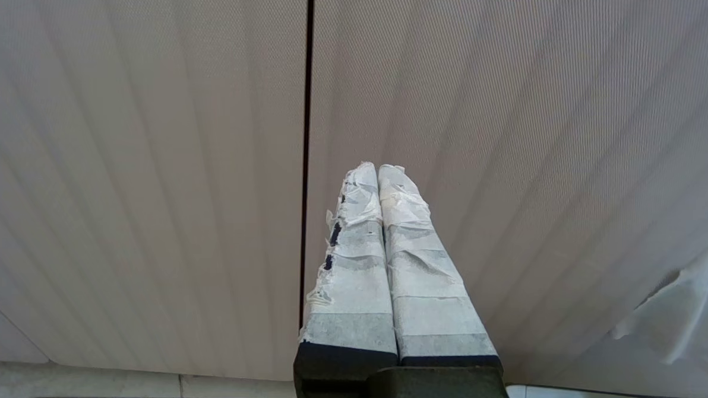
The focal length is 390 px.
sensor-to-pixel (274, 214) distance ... 51.4 centimeters
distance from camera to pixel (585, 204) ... 50.8 centimeters
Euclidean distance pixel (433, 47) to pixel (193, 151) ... 29.8 centimeters
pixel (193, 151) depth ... 46.1 centimeters
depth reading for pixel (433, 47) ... 39.1 centimeters
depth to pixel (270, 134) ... 44.8 centimeters
